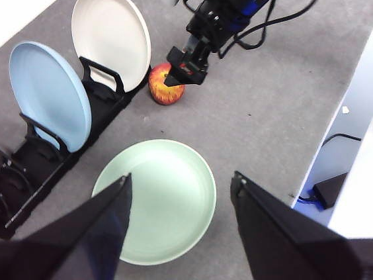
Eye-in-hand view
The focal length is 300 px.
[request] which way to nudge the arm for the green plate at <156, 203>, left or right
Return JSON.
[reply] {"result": "left"}
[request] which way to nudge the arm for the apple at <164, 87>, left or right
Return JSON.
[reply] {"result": "left"}
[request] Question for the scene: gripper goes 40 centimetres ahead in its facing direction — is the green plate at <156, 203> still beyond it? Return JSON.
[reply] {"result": false}
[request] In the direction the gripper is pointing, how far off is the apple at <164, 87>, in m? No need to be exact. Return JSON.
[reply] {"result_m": 0.42}
